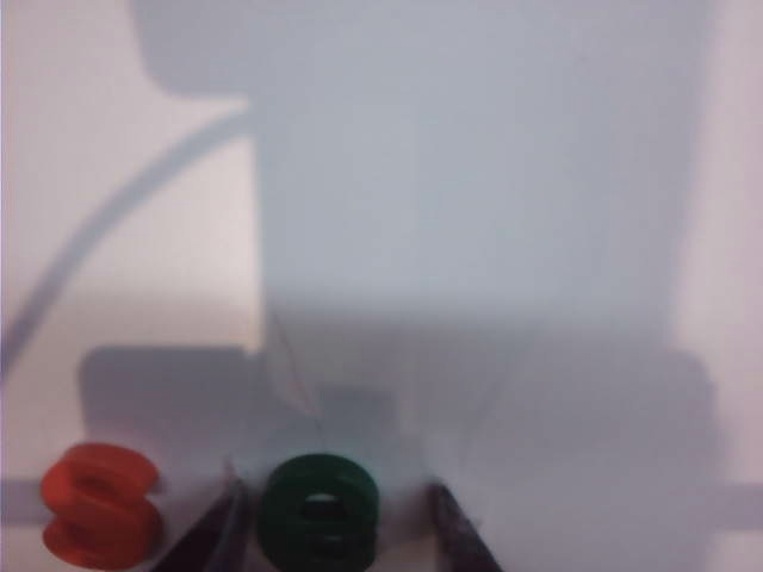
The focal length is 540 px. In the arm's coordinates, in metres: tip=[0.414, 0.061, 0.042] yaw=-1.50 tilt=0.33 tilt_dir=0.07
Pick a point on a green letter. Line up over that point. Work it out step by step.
Green letter: at (317, 508)
Where the gripper would land: (338, 491)
Error right in the picture: about -0.004 m
Error up in the picture: about -0.005 m
Picture right, in the arm's axes = (cos(yaw), sin(yaw)) = (cos(-1.50), sin(-1.50)) = (0.071, -0.997)
Picture up, in the arm's axes = (-sin(yaw), cos(yaw)) = (0.997, 0.071)
Move = error right * picture right + error up * picture up = -0.004 * (0.071, -0.997) + (-0.005) * (0.997, 0.071) = (-0.005, 0.004) m
New position = tip + move = (0.414, 0.061) + (-0.005, 0.004) = (0.409, 0.065) m
Length of the move = sqrt((-0.005)^2 + 0.004^2) = 0.006 m
Lined up before moving (within 0.02 m)? 0.006 < 0.02, so yes
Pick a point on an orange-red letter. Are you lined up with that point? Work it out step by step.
Orange-red letter: at (101, 505)
Where the gripper would land: (338, 491)
Error right in the picture: about -0.042 m
Error up in the picture: about -0.004 m
Picture right, in the arm's axes = (cos(yaw), sin(yaw)) = (cos(-1.50), sin(-1.50)) = (0.071, -0.997)
Picture up, in the arm's axes = (-sin(yaw), cos(yaw)) = (0.997, 0.071)
Move = error right * picture right + error up * picture up = -0.042 * (0.071, -0.997) + (-0.004) * (0.997, 0.071) = (-0.007, 0.042) m
New position = tip + move = (0.414, 0.061) + (-0.007, 0.042) = (0.407, 0.103) m
Length of the move = sqrt((-0.007)^2 + 0.042^2) = 0.043 m
Lined up (within 0.02 m)? 0.043 >= 0.02, so no
